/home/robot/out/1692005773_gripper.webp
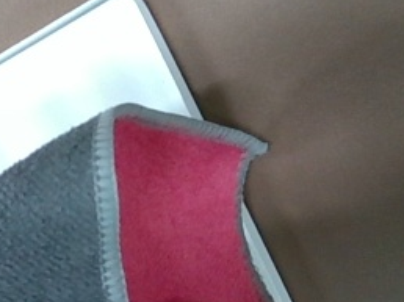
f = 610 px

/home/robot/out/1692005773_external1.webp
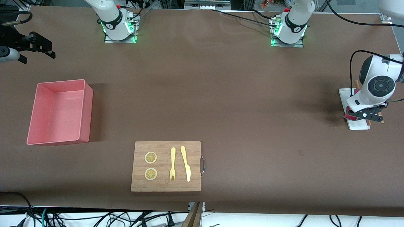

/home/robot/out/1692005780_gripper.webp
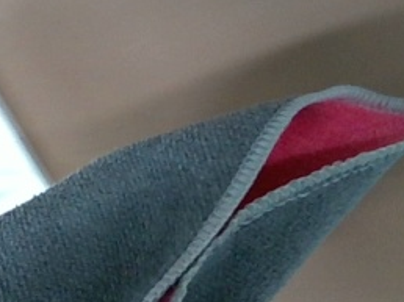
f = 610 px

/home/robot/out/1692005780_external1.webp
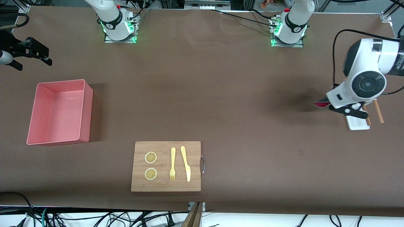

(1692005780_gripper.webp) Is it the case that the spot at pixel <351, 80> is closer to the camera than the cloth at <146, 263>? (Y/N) N
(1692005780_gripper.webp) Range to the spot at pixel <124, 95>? I'd say 406 mm.
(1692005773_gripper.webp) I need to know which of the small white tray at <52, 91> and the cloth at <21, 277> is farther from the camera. The small white tray is the farther one.
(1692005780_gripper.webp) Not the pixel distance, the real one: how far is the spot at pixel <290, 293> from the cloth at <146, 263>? Around 313 mm.
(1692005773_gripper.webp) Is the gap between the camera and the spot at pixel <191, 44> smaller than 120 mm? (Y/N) N
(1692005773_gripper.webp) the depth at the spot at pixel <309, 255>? Its depth is about 245 mm.
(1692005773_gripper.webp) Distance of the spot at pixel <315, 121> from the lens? 225 mm.
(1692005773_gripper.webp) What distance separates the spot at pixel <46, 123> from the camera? Depth: 253 mm.
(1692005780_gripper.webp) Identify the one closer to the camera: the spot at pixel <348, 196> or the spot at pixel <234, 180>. I'd say the spot at pixel <234, 180>.
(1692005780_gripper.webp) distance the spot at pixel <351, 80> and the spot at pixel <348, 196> Somewhere around 173 mm.
